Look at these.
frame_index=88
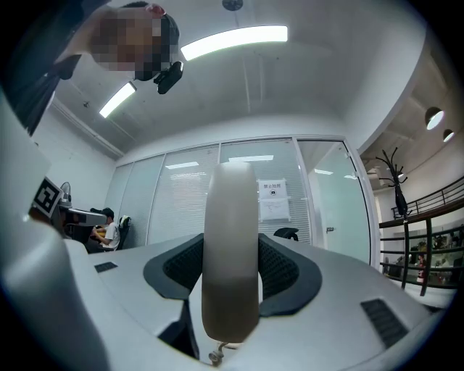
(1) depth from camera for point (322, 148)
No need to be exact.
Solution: Around 1.3 meters.
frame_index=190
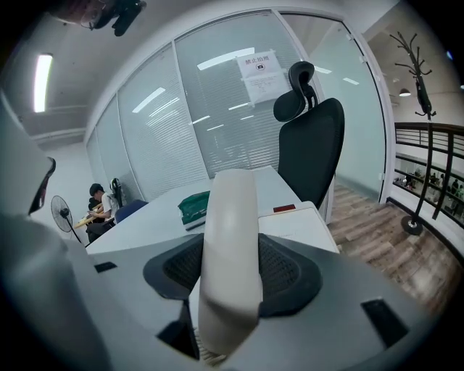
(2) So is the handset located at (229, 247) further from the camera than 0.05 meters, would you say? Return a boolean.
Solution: True
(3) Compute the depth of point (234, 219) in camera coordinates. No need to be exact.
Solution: Around 0.1 meters.
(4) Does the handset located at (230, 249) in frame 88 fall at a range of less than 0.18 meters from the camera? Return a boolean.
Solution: True
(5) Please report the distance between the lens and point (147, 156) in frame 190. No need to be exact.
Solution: Around 1.1 meters.
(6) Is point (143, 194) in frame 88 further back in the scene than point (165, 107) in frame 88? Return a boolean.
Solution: False
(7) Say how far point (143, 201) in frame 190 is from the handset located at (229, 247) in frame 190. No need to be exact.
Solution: Around 1.1 meters.
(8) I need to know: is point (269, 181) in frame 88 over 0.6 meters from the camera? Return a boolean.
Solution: True
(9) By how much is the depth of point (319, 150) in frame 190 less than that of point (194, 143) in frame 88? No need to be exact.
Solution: 1.5 meters.
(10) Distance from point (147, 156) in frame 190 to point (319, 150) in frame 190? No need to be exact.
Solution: Around 1.5 meters.
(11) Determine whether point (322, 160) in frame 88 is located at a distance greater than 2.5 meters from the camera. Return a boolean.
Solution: False
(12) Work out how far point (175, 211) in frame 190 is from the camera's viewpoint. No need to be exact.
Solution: Around 0.5 meters.
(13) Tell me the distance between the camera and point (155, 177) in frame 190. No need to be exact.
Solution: Around 1.1 meters.
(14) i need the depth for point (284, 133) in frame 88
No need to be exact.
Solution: Around 1.4 meters.
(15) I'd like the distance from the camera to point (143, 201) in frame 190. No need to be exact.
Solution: Around 0.8 meters.
